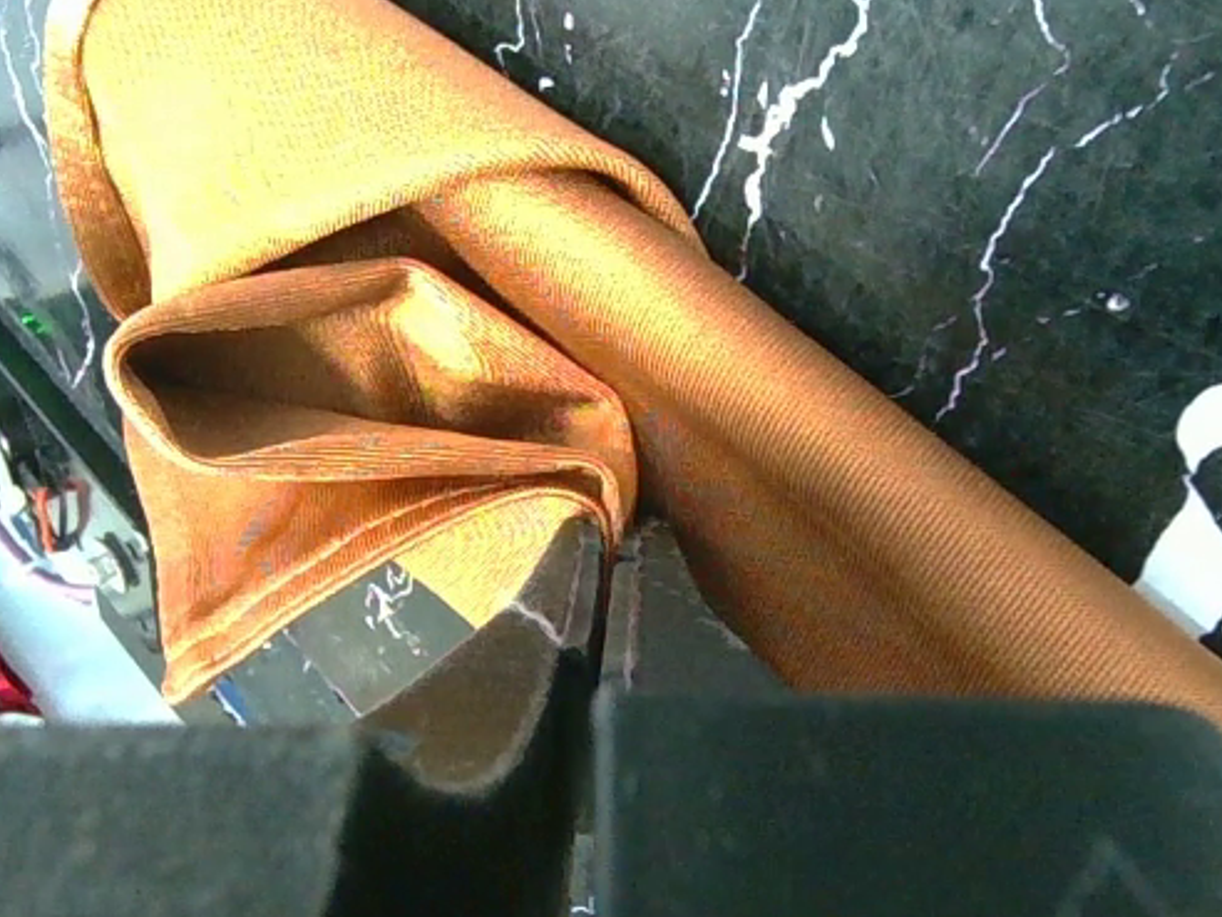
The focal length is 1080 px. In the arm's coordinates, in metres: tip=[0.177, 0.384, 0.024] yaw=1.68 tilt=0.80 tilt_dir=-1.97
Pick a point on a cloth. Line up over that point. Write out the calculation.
Cloth: pixel (438, 354)
Spot straight below the gripper: (656, 513)
Error right in the picture ≈ -0.016 m
Error up in the picture ≈ 0.029 m
Picture right, in the arm's axes = (cos(yaw), sin(yaw)) = (cos(1.68), sin(1.68)) = (-0.109, 0.994)
Picture up, in the arm's axes = (-sin(yaw), cos(yaw)) = (-0.994, -0.109)
Move = error right · picture right + error up · picture up = -0.016 · (-0.109, 0.994) + 0.029 · (-0.994, -0.109) = (-0.027, -0.019) m
Goal = tip + move = (0.177, 0.384) + (-0.027, -0.019) = (0.150, 0.365) m
Length of the move = √((-0.027)² + (-0.019)²) = 0.033 m
Already lined up (within 0.02 m)? 0.033 ≥ 0.02, so no
